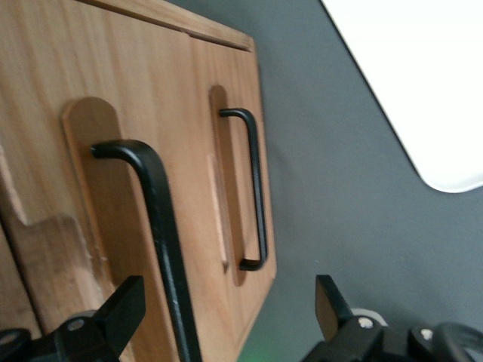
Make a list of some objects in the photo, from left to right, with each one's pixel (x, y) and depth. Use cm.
1. wooden cabinet: [76, 222], 13.6 cm
2. white panel: [422, 60], 31.0 cm

